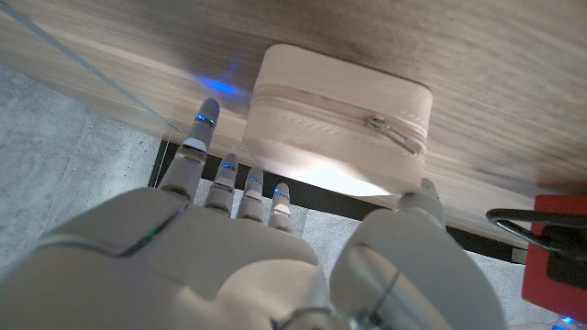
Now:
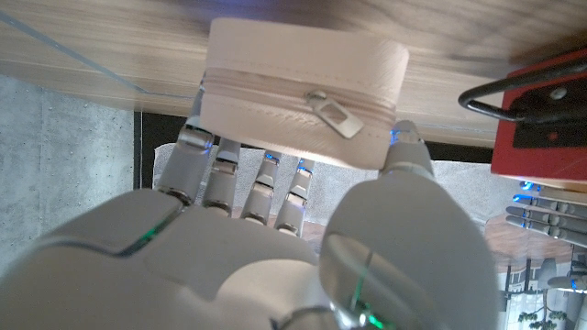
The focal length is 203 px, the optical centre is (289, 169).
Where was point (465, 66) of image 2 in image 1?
[492, 179]
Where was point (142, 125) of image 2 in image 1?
[165, 153]
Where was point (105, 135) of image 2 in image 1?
[129, 156]
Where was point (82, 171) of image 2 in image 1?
[97, 187]
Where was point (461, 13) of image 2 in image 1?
[494, 144]
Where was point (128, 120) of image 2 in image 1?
[154, 146]
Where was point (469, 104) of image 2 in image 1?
[498, 221]
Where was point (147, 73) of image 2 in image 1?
[186, 119]
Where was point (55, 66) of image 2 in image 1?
[109, 98]
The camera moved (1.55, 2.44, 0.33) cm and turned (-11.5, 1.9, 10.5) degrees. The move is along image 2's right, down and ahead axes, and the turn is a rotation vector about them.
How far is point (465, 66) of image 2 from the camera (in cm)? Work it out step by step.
Same point in image 1: (492, 179)
Lens distortion: small, but non-square pixels can throw off triangulation
Depth ~ 19.1 cm
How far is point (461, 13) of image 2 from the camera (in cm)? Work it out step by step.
Same point in image 1: (494, 144)
Lens distortion: small, but non-square pixels can throw off triangulation
Depth ~ 12.8 cm
